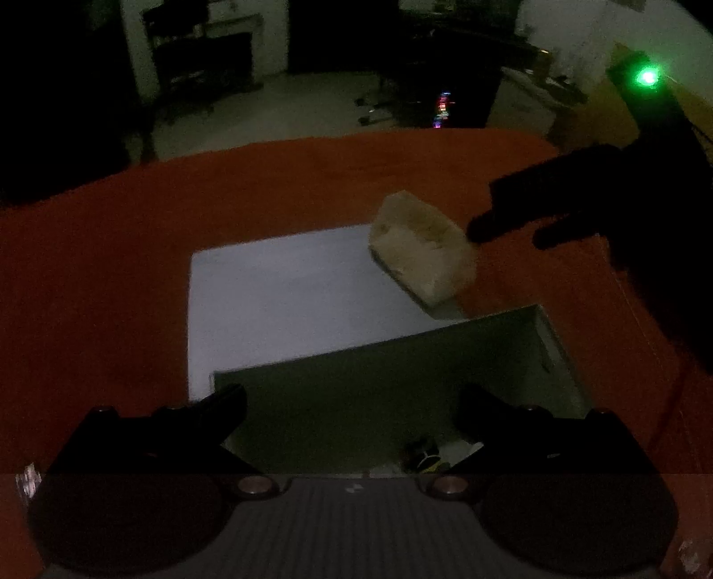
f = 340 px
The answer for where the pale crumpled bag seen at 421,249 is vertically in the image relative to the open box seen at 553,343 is up.
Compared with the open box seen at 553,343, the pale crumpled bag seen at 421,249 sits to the left in the photo.
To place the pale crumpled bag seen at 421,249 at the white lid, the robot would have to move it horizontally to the left in the image.
